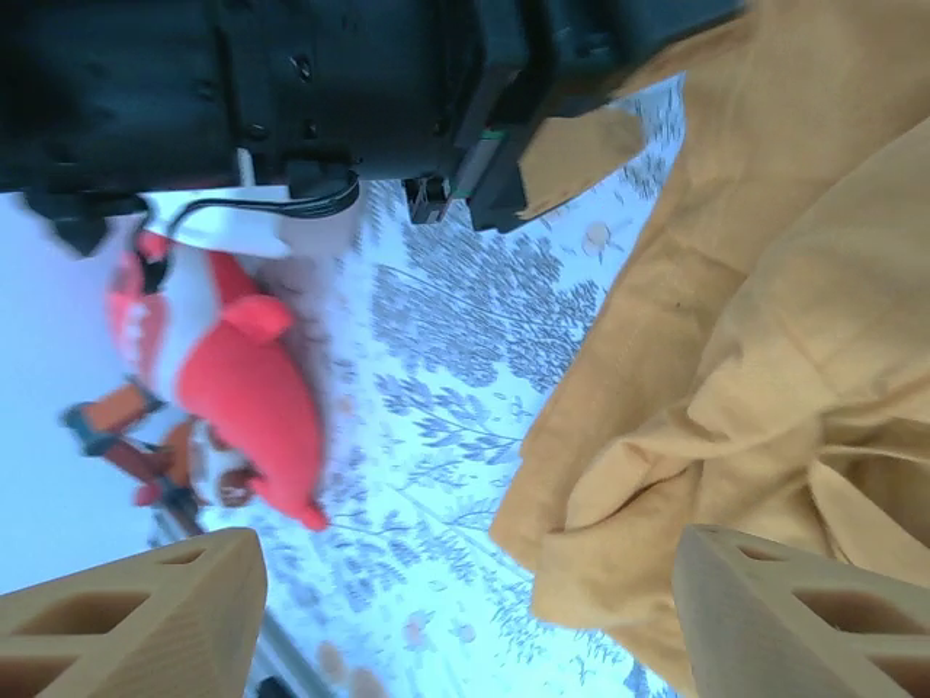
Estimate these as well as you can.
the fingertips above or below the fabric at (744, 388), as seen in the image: below
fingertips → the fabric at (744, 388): 105 mm
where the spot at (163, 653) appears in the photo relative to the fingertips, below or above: below
